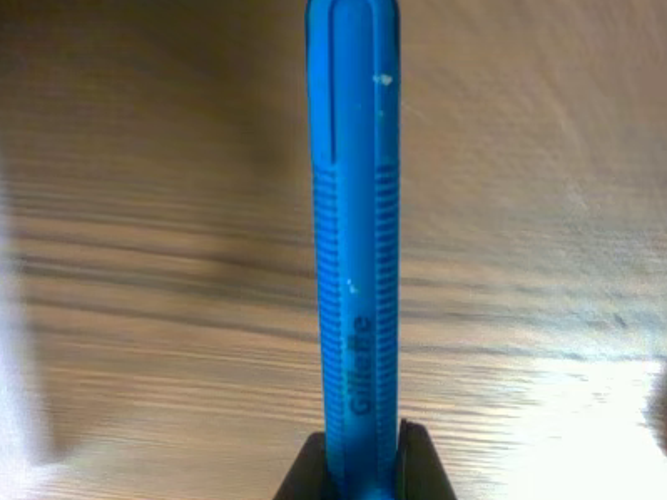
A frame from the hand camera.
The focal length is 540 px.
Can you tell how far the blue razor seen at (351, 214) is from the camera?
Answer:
Its depth is about 6.2 centimeters.
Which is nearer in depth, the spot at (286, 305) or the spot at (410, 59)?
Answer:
The spot at (410, 59), by the look of it.
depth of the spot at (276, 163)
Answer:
Estimated at 14.2 centimeters.
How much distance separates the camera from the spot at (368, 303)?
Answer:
It's about 6.6 centimeters away.
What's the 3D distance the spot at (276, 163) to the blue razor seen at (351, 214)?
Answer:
Roughly 8.3 centimeters in a straight line.
